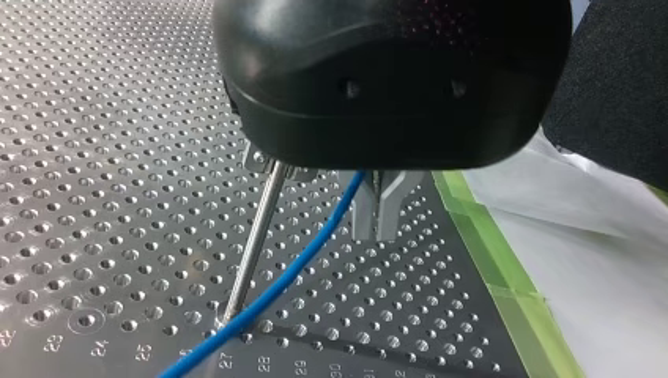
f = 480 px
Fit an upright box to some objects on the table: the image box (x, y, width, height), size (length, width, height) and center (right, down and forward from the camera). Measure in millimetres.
- metal rod: [222, 161, 66, 165]; [8, 7, 106]; [-41, 35, 233] mm

